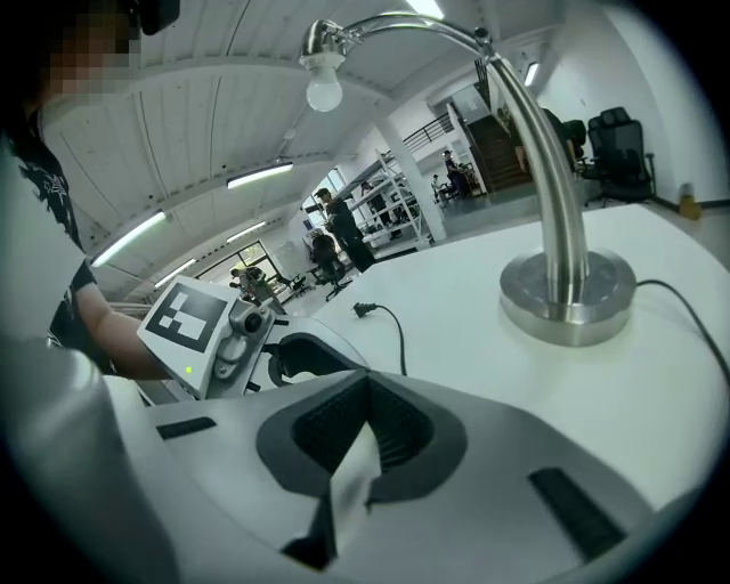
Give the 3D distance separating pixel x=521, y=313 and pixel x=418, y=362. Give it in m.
0.117 m
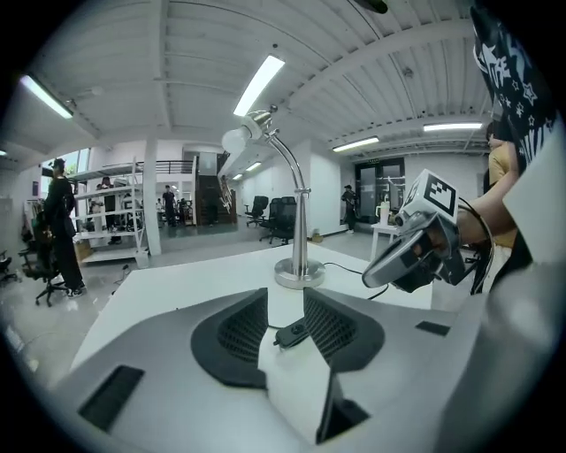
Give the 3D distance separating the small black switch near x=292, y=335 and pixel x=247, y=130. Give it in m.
0.366 m
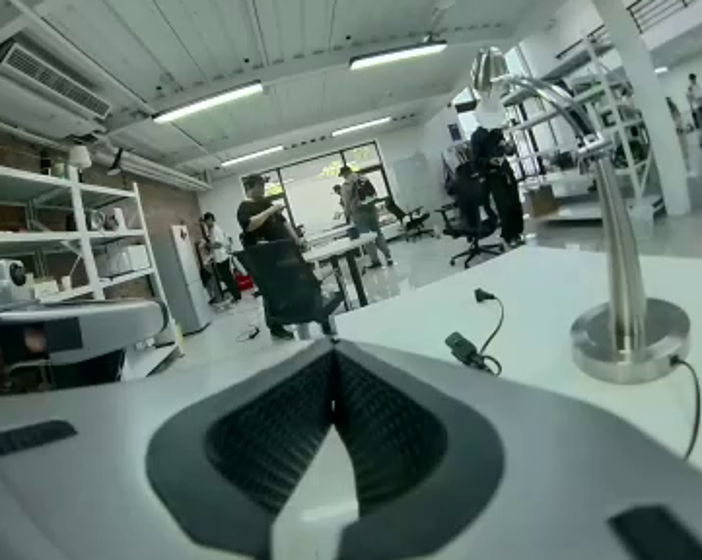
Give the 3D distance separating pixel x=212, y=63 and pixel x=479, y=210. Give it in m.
3.100 m
